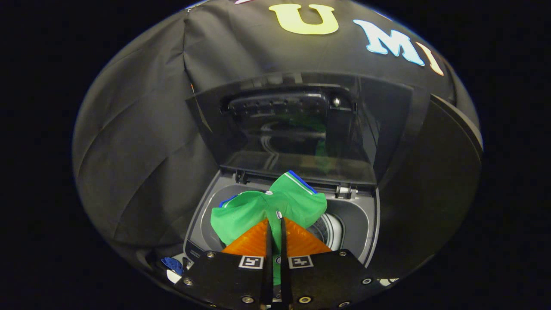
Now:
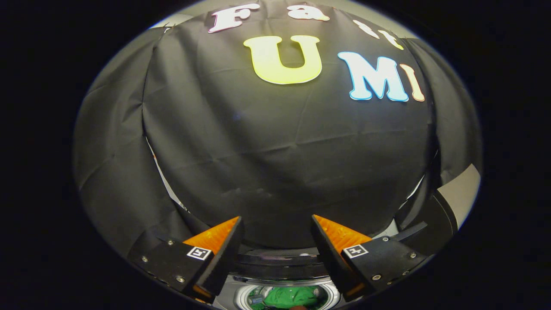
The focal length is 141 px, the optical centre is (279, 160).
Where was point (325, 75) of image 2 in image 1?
[342, 32]
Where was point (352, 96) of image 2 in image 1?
[368, 48]
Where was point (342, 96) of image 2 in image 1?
[359, 47]
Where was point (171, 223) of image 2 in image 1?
[197, 144]
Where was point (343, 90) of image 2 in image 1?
[360, 43]
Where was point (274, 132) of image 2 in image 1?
[298, 66]
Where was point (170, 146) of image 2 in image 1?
[207, 77]
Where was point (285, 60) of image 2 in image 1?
[306, 19]
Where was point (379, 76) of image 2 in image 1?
[394, 41]
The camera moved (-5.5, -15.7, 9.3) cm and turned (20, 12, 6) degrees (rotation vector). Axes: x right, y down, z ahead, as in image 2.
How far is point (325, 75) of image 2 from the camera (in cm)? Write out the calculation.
Match in image 1: (342, 32)
Lens distortion: too large to triangulate
Depth ≈ 46.2 cm
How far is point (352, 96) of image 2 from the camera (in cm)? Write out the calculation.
Match in image 1: (368, 48)
Lens distortion: too large to triangulate
Depth ≈ 49.4 cm
